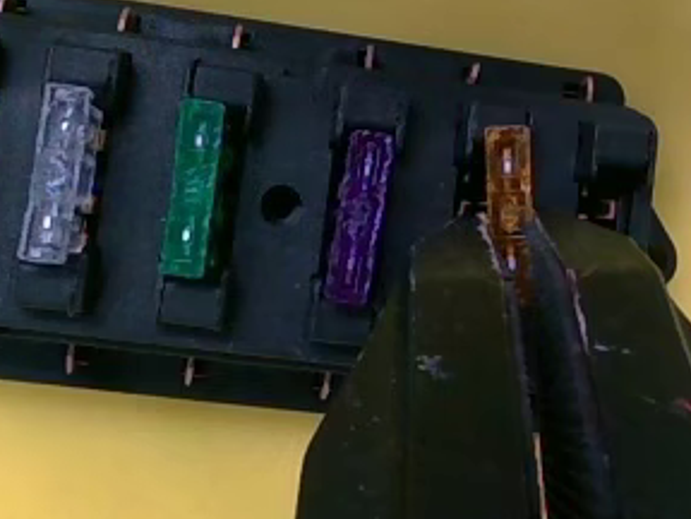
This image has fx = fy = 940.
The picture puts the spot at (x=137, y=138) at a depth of 11.7 cm.
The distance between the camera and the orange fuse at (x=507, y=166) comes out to 10.0 cm.
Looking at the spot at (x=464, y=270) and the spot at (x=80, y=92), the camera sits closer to the spot at (x=464, y=270).
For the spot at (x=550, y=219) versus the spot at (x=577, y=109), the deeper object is the spot at (x=577, y=109).
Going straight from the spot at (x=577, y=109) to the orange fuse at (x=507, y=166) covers 2.8 cm.
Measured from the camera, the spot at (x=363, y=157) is 11.5 cm away.
